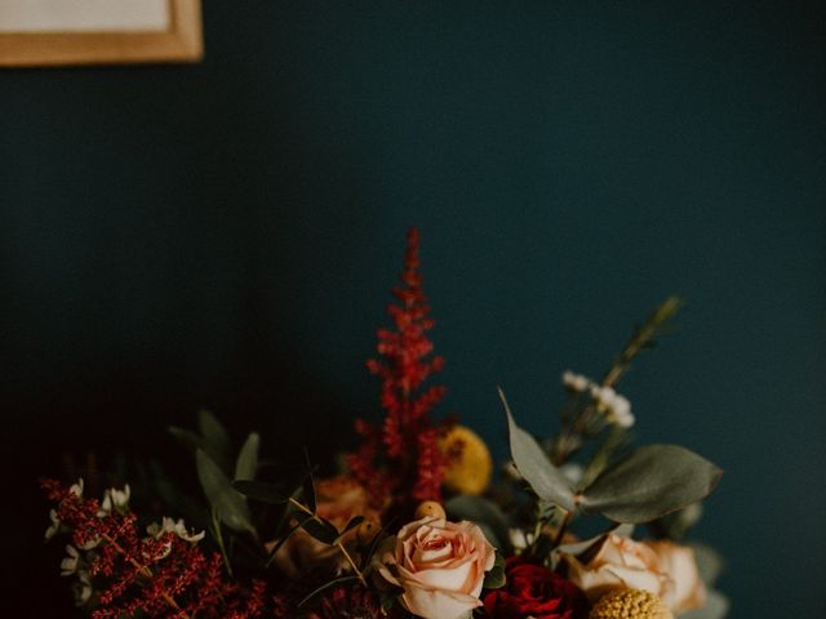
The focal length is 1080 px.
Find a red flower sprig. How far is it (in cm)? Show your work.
Position in the image: (404, 401)
Edge pixels: (399, 502), (414, 228)
Size in pixels = sqrt((414 - 399)**2 + (502 - 228)**2) = 274 px
Real size ~ 11.7 cm
Depth = focal length * real size / size in pixels = 1080 * 11.7 / 274 = 46.1 cm
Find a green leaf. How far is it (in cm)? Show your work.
Position in the image: (651, 484)
Edge pixels: (581, 503), (716, 467)
Size in pixels = sqrt((716 - 581)**2 + (503 - 467)**2) = 140 px
Real size ~ 5.7 cm
Depth = focal length * real size / size in pixels = 1080 * 5.7 / 140 = 44.0 cm
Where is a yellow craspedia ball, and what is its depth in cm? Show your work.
Position in the image: (466, 461)
Edge pixels: (457, 426), (475, 493)
Size in pixels = sqrt((475 - 457)**2 + (493 - 426)**2) = 69 px
Real size ~ 3.3 cm
Depth = focal length * real size / size in pixels = 1080 * 3.3 / 69 = 51.7 cm
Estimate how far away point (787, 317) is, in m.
0.600
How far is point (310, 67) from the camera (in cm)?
56.1
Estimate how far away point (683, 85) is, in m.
0.576
